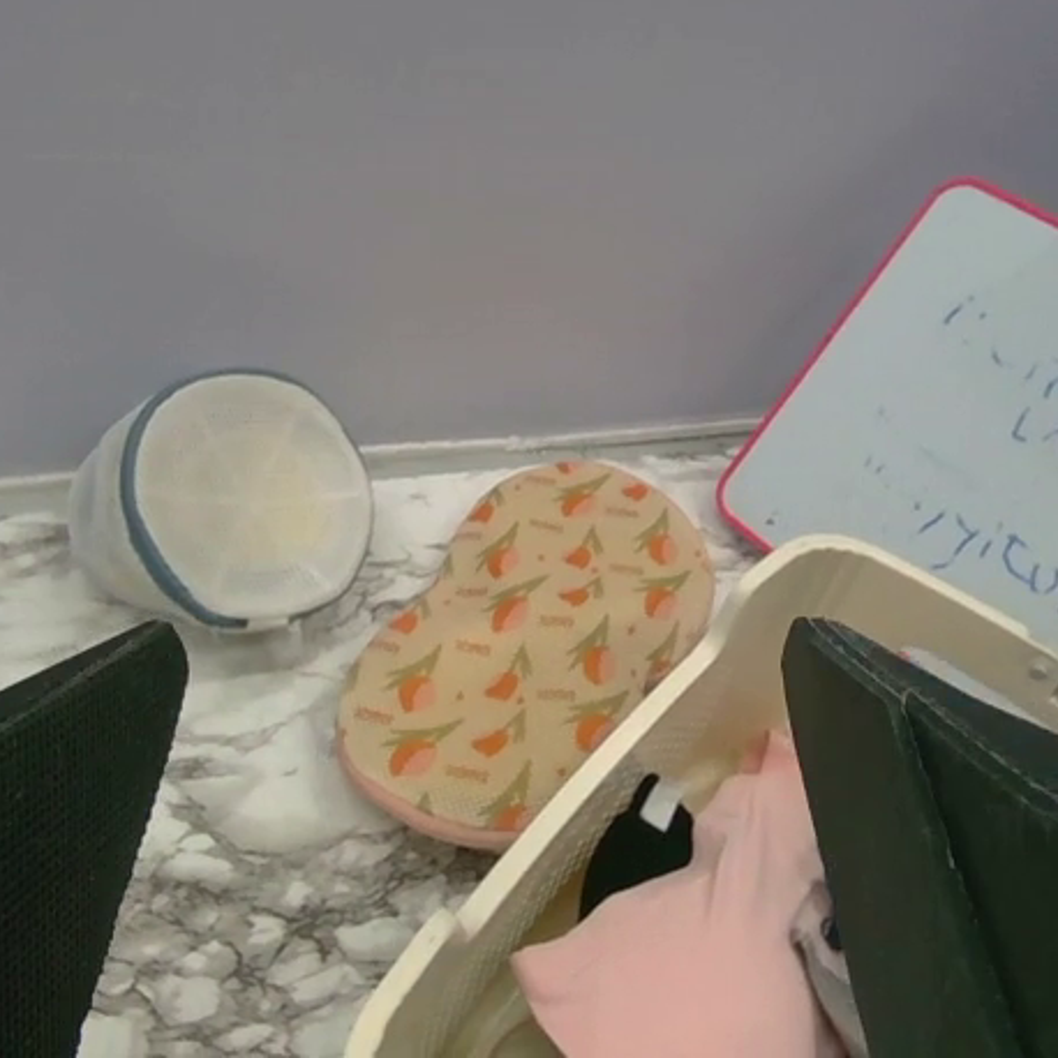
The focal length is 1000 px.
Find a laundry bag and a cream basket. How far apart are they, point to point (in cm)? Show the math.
Laundry bag: at (218, 504), depth ≈ 60.1 cm
Cream basket: at (927, 617), depth ≈ 49.9 cm
Offset in the image plane ≈ 39.0 cm
Depth offset = 60.1 - 49.9 = 10.2 cm
Distance = √(offset in the image plane² + depth offset²) = √(39.0² + 10.2²) = 40.3 cm
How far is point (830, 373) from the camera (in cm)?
73.8
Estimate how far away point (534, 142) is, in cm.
63.7
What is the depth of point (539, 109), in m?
0.621
